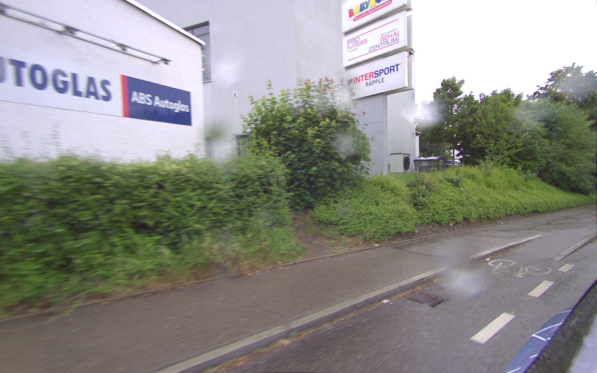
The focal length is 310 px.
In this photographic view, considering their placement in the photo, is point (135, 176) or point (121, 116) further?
point (121, 116)

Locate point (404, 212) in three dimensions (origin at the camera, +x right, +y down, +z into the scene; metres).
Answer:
(2.97, 0.76, 8.32)

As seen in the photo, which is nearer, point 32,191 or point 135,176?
point 32,191

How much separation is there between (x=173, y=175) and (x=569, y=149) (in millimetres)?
32883

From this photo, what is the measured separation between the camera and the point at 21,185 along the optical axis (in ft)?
11.4

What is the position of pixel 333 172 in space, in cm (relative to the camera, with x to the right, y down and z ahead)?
(99, -26, 783)

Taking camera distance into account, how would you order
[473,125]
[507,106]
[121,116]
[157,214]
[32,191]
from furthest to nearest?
[473,125] → [507,106] → [121,116] → [157,214] → [32,191]

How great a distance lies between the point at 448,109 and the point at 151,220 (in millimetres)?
22706

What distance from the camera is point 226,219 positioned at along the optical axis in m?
5.34

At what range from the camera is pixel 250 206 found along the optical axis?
235 inches

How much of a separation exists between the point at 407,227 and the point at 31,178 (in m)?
7.59

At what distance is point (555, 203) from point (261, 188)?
19.9 m

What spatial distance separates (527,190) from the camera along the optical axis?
17.2m

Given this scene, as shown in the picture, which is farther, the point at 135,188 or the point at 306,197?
the point at 306,197

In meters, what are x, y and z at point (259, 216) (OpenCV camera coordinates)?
(-0.70, 0.64, 6.14)

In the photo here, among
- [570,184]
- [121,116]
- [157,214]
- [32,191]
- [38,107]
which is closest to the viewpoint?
[32,191]

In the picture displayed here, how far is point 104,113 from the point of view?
23.8 ft

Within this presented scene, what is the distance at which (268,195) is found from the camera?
6219 millimetres

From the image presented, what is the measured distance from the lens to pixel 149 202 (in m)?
4.49

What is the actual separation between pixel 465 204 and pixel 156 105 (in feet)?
33.9

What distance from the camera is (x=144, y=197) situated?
431 cm

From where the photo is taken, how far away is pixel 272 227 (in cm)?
604

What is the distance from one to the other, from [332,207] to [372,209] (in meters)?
0.99
